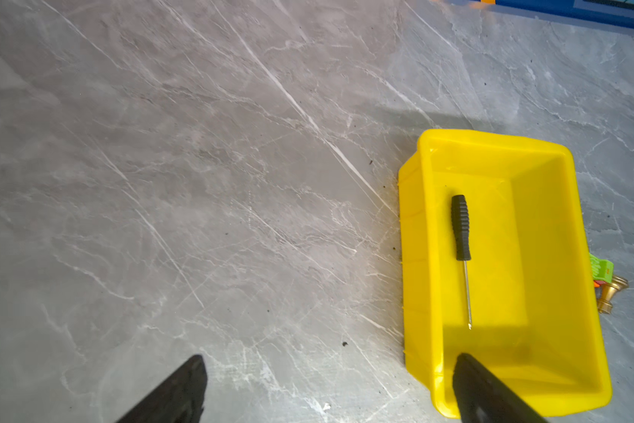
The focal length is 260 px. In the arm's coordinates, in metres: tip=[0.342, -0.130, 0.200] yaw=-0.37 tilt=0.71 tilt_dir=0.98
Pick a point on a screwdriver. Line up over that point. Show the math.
Screwdriver: at (461, 220)
Going straight down, the gripper lands at: (303, 315)
Error right in the picture ≈ 0.182 m
Error up in the picture ≈ 0.100 m
Picture right, in the arm's axes = (cos(yaw), sin(yaw)) = (cos(-0.37), sin(-0.37)) = (0.932, -0.362)
Picture up, in the arm's axes = (-sin(yaw), cos(yaw)) = (0.362, 0.932)
Move = error right · picture right + error up · picture up = 0.182 · (0.932, -0.362) + 0.100 · (0.362, 0.932) = (0.206, 0.027) m
New position = tip + move = (0.342, -0.130) + (0.206, 0.027) = (0.548, -0.103) m
Distance to move = √(0.206² + 0.027²) = 0.208 m
Lined up already (within 0.02 m)? 0.208 ≥ 0.02, so no
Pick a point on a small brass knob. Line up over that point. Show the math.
Small brass knob: at (610, 288)
Going straight down, the gripper lands at: (303, 315)
Error right in the picture ≈ 0.389 m
Error up in the picture ≈ 0.025 m
Picture right, in the arm's axes = (cos(yaw), sin(yaw)) = (cos(-0.37), sin(-0.37)) = (0.932, -0.362)
Picture up, in the arm's axes = (-sin(yaw), cos(yaw)) = (0.362, 0.932)
Move = error right · picture right + error up · picture up = 0.389 · (0.932, -0.362) + 0.025 · (0.362, 0.932) = (0.372, -0.118) m
New position = tip + move = (0.342, -0.130) + (0.372, -0.118) = (0.714, -0.248) m
Distance to move = √(0.372² + (-0.118)²) = 0.390 m
Lined up already (within 0.02 m)? 0.390 ≥ 0.02, so no
